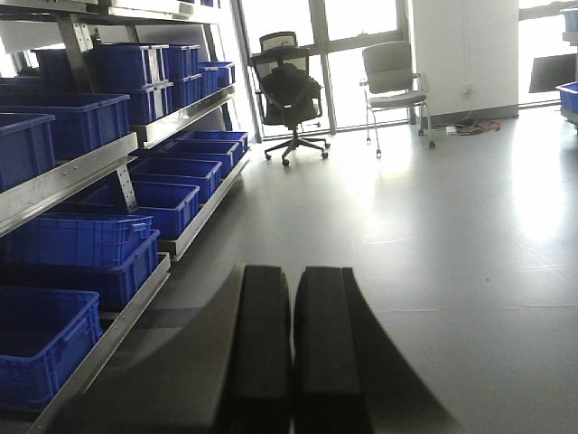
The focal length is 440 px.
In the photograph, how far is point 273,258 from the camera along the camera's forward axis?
2.248 m

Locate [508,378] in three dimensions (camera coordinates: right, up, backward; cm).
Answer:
(66.1, -52.1, -129.0)

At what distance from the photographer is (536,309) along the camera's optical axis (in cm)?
156.0

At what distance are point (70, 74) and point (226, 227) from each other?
125.4 cm

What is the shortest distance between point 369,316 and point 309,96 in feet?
12.397

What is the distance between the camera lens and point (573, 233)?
2.015m

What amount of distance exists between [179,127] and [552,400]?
1871 millimetres

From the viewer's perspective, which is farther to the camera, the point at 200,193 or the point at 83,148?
the point at 200,193

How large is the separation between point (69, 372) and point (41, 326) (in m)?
0.258

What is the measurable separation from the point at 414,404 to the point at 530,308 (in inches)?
69.42

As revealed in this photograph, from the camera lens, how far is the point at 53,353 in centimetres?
116.3

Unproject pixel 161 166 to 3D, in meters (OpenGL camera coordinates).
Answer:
(-0.742, 0.189, -2.828)

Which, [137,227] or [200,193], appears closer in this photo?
[137,227]

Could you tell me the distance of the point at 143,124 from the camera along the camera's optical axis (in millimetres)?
1917

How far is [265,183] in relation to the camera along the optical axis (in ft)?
11.452

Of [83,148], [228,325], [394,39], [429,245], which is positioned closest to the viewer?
[228,325]

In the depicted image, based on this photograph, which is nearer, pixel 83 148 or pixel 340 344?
pixel 340 344

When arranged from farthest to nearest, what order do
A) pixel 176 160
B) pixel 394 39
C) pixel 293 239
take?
pixel 394 39
pixel 176 160
pixel 293 239

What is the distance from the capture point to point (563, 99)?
3.351 metres

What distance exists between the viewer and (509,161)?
10.162 ft

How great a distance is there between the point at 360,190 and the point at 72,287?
196.3 centimetres

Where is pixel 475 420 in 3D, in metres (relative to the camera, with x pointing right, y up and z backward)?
(0.516, -0.588, -1.178)

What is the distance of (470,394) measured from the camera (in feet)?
4.128
